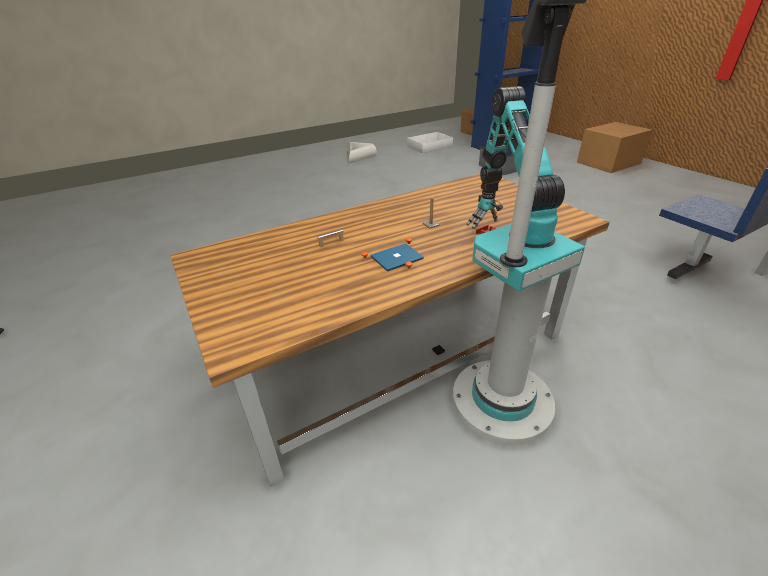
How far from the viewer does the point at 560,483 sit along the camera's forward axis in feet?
5.465

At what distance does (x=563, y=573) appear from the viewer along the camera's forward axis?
140.7 cm

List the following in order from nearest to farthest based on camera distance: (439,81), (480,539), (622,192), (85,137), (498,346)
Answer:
(480,539) < (498,346) < (622,192) < (85,137) < (439,81)

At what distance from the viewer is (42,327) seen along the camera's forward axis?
2583mm

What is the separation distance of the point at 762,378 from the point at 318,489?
2.270m

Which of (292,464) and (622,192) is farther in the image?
(622,192)

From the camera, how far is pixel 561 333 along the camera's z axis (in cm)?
240.0

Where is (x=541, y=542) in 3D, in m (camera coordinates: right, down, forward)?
(0.575, 0.930, 1.488)

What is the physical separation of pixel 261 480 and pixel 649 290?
262.2cm

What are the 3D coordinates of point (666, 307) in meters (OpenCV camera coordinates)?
(1.781, 0.123, 2.569)

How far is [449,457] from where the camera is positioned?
1.774 m

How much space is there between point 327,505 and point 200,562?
0.478 metres

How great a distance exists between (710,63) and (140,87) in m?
6.464

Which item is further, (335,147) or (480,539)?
(335,147)

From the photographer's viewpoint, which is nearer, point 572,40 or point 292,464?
point 292,464

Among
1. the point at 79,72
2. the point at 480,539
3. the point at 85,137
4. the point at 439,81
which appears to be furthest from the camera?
the point at 439,81

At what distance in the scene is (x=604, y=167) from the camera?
4.537 metres

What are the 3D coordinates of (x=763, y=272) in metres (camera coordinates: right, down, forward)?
(2.611, -0.107, 2.803)

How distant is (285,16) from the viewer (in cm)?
562.5

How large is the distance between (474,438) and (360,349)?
0.805m

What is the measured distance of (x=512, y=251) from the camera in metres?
1.332

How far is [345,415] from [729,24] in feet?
16.508

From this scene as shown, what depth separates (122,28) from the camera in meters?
4.835
